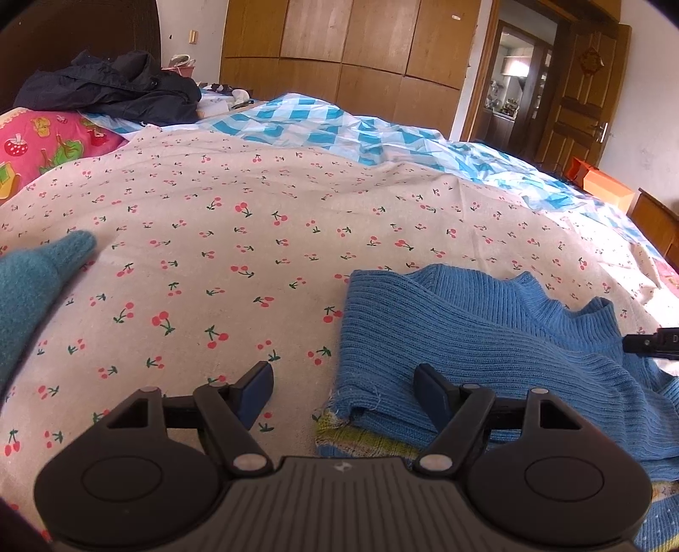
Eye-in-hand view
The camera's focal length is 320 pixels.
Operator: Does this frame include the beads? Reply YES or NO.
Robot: NO
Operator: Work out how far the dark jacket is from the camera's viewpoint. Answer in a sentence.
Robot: The estimated depth of the dark jacket from the camera is 40.1 cm.
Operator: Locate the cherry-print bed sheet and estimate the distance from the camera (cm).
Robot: (238,255), 24.2 cm
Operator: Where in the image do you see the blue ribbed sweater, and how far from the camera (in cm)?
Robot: (467,323), 18.9 cm
